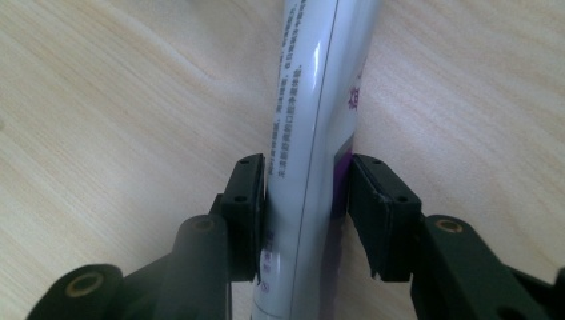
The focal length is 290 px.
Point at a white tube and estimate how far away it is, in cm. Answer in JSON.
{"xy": [328, 24], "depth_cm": 7.8}
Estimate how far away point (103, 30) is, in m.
0.123
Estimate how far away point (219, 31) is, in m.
0.115
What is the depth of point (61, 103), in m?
0.130
